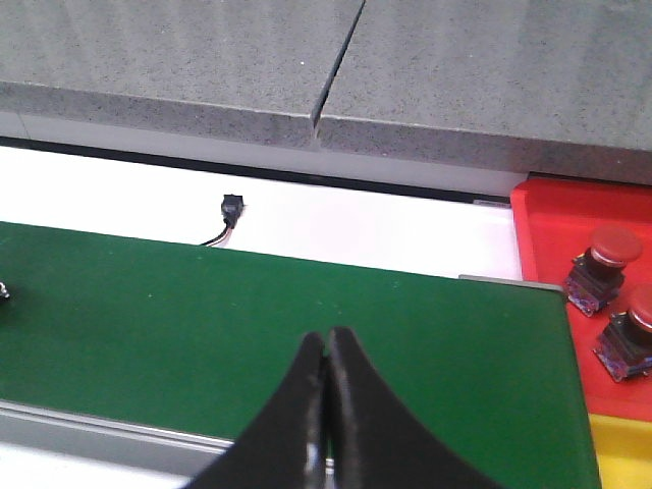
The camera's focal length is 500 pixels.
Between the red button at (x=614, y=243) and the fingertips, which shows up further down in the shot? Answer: The fingertips are further down in the shot.
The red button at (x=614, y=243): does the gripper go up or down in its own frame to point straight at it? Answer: The gripper should go down.
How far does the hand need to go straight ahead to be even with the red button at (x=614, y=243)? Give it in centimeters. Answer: The red button at (x=614, y=243) is 27.0 centimeters ahead.
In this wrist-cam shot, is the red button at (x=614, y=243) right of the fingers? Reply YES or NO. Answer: YES
